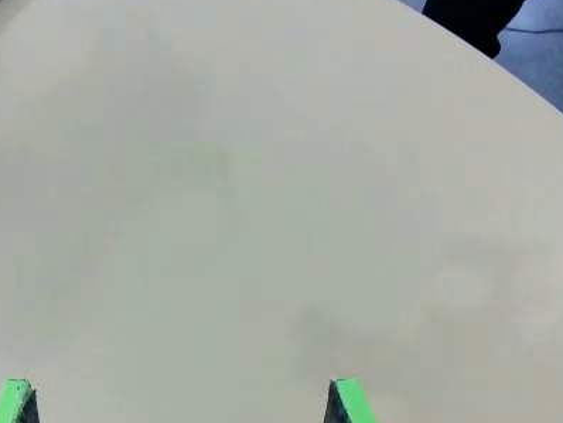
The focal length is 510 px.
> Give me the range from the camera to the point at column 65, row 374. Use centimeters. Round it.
roughly 34 cm
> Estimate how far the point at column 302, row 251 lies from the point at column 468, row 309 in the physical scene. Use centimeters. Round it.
roughly 14 cm
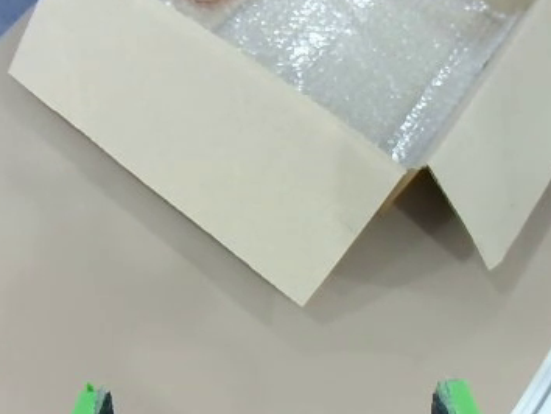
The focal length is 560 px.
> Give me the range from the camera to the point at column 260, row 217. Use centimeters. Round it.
roughly 42 cm
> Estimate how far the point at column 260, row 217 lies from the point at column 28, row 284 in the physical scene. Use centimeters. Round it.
roughly 21 cm
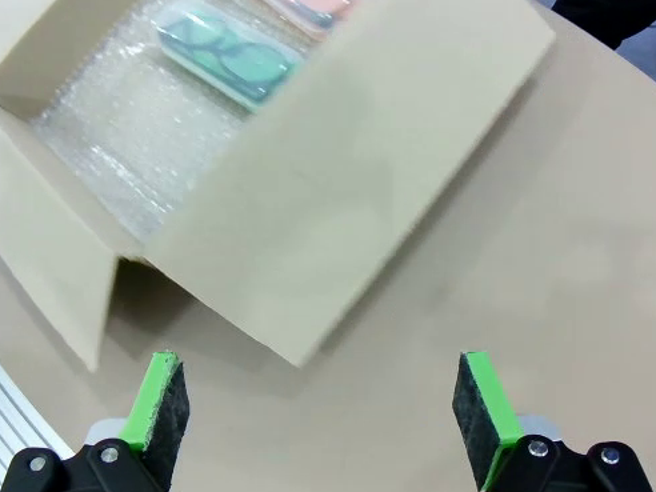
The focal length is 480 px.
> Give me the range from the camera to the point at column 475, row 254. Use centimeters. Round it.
roughly 36 cm
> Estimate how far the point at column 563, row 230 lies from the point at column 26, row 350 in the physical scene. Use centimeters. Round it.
roughly 49 cm
